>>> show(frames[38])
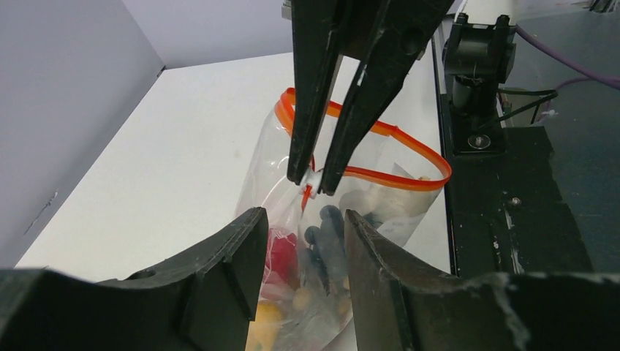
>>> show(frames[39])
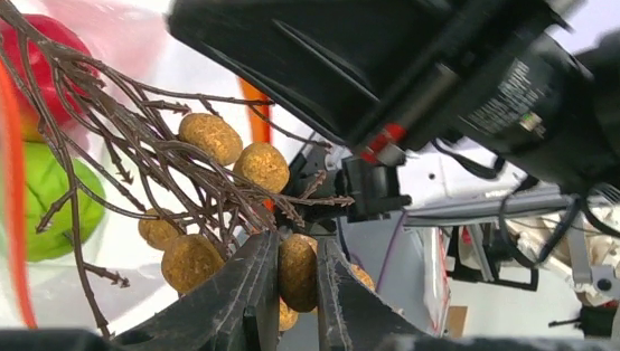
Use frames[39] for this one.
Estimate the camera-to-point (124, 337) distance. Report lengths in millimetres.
73 millimetres.
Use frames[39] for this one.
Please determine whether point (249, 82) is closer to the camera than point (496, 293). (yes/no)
Yes.
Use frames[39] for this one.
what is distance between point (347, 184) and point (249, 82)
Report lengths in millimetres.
413 millimetres.
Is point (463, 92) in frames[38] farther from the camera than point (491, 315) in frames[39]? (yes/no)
No.
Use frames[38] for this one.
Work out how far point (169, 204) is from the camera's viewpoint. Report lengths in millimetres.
542 millimetres.
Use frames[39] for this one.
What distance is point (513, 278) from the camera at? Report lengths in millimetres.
1793 millimetres.
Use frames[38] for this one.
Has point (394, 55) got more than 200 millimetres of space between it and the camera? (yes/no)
No.
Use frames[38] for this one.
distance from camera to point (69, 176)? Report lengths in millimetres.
666 millimetres.
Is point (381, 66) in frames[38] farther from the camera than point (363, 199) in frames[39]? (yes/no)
No.
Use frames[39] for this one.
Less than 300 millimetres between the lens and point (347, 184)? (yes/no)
No.
